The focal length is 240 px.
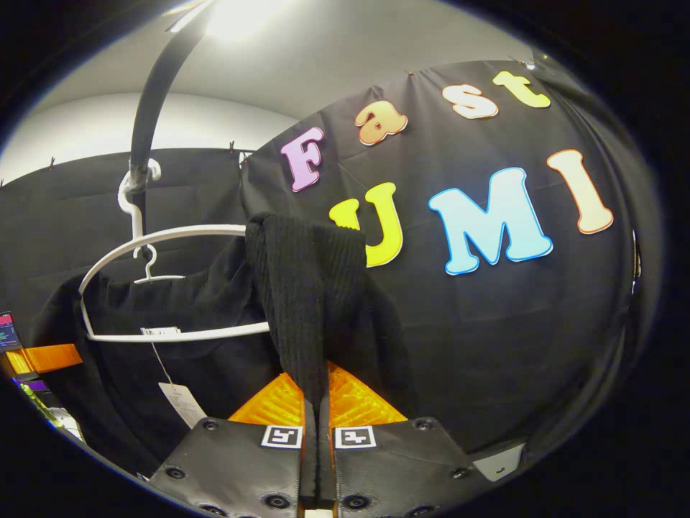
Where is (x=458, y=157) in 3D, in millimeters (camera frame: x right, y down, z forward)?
(379, -367, 612)

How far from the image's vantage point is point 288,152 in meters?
1.072

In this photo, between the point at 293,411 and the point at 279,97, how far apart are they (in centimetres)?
338.6

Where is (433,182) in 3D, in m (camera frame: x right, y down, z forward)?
(0.293, -0.278, 0.668)

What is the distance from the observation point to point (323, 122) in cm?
96.4

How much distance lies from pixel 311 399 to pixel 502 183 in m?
0.735

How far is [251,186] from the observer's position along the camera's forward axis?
1196mm

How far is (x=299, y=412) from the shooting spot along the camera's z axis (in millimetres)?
78

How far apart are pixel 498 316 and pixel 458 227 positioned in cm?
31.4

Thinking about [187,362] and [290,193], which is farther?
[290,193]

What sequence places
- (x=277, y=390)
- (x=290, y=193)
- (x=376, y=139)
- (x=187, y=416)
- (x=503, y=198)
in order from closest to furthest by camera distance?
1. (x=277, y=390)
2. (x=187, y=416)
3. (x=503, y=198)
4. (x=376, y=139)
5. (x=290, y=193)

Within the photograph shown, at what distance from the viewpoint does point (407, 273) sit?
71.3cm

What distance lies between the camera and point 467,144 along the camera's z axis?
0.588 m

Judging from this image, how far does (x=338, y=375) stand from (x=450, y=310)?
60.5 cm

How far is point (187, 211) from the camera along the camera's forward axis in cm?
109.9

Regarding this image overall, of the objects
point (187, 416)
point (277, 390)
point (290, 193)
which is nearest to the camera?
point (277, 390)

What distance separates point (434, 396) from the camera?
1.943 ft

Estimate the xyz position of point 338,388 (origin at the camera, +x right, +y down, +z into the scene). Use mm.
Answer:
(-2, 76, 103)

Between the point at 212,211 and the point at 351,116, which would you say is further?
the point at 212,211

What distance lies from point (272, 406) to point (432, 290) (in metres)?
0.655

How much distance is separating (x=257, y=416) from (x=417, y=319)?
0.677 m

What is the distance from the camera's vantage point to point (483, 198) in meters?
0.574

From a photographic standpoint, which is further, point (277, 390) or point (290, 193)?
point (290, 193)
